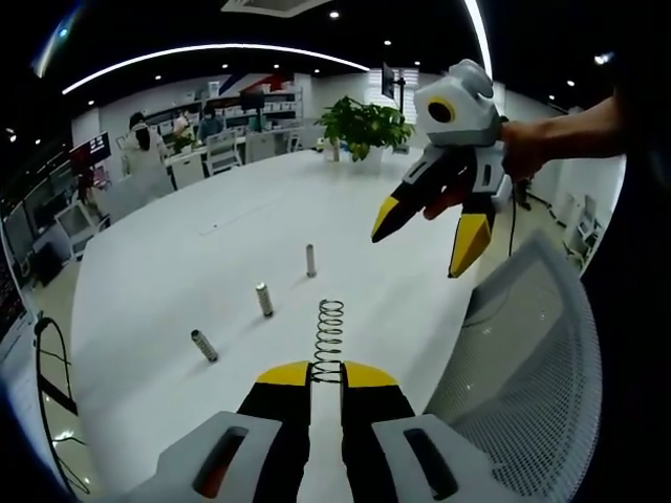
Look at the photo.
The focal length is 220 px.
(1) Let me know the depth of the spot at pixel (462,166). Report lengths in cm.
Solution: Its depth is about 17.8 centimetres.
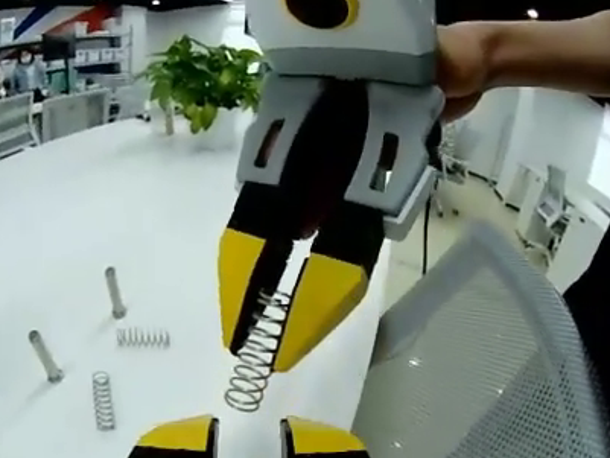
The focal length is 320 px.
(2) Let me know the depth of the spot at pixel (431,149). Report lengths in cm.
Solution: Its depth is about 12.3 centimetres.
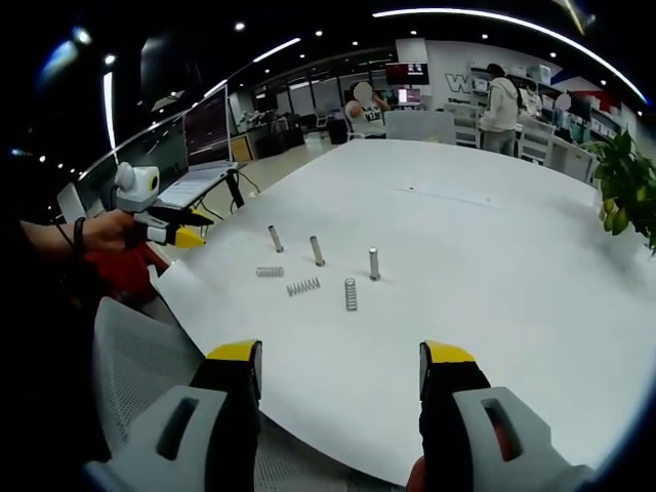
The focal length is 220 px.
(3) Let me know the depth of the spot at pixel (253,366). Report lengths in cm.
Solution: Its depth is about 8.2 centimetres.
